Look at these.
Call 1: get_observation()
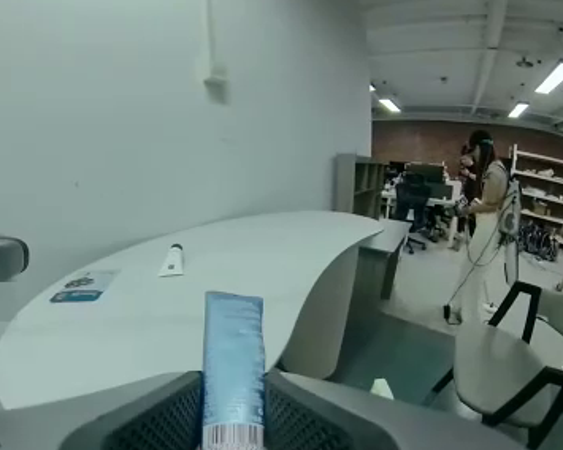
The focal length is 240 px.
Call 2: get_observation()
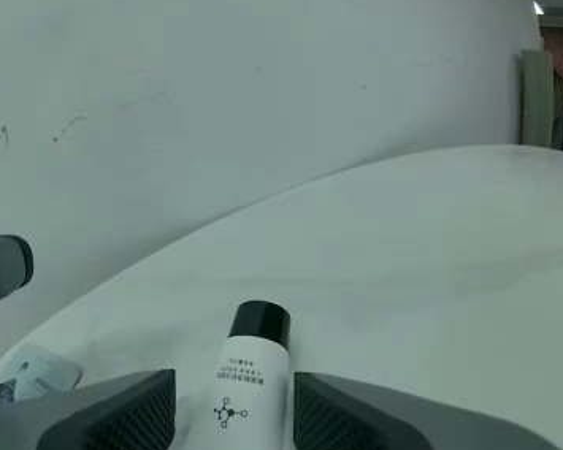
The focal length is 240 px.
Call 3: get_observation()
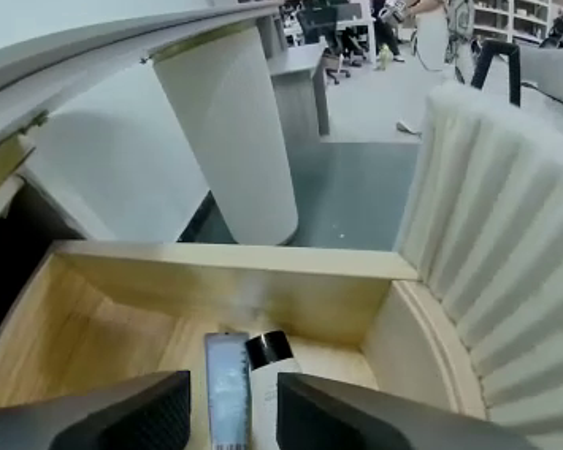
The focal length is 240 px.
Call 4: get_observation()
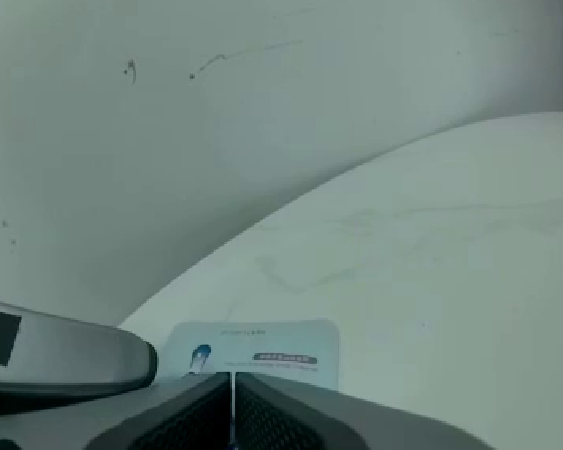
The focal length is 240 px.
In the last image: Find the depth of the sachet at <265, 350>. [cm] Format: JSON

{"answer_cm": 13}

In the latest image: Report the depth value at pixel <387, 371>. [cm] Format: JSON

{"answer_cm": 10}

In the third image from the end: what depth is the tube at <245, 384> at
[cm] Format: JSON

{"answer_cm": 9}

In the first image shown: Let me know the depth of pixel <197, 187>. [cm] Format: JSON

{"answer_cm": 85}

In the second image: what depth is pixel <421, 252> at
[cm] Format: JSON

{"answer_cm": 19}

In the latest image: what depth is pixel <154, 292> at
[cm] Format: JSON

{"answer_cm": 29}

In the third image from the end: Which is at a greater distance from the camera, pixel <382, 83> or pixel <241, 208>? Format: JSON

{"answer": "pixel <382, 83>"}

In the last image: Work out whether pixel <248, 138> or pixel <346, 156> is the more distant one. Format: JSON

{"answer": "pixel <346, 156>"}

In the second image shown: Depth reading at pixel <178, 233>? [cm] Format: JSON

{"answer_cm": 30}

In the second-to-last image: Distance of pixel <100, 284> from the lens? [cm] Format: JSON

{"answer_cm": 19}

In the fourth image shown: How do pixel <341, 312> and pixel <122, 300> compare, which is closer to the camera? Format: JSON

{"answer": "pixel <341, 312>"}

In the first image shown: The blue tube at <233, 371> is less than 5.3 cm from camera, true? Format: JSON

{"answer": false}

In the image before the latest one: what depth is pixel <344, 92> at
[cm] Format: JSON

{"answer_cm": 274}

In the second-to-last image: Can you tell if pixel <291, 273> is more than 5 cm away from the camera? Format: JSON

{"answer": true}

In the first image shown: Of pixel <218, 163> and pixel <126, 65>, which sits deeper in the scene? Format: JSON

{"answer": "pixel <218, 163>"}

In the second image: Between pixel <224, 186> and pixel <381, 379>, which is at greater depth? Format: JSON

{"answer": "pixel <224, 186>"}

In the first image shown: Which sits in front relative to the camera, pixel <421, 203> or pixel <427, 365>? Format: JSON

{"answer": "pixel <427, 365>"}

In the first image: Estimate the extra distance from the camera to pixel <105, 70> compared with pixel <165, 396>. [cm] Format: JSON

{"answer_cm": 46}

